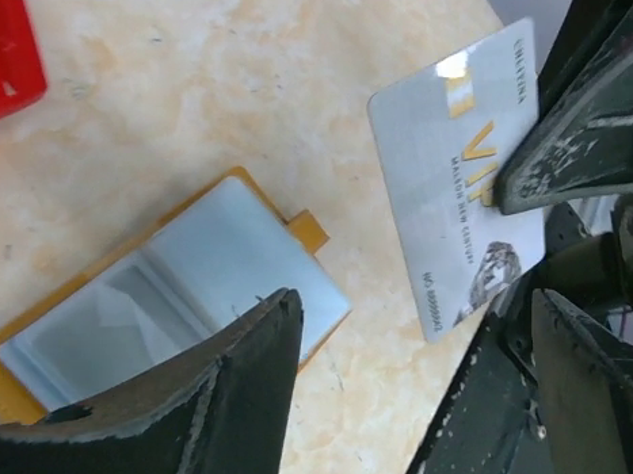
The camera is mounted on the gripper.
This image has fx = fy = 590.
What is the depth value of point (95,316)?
10.1 inches.
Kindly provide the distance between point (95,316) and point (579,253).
13.6 inches.
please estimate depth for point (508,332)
16.5 inches.
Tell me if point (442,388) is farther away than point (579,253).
Nope.
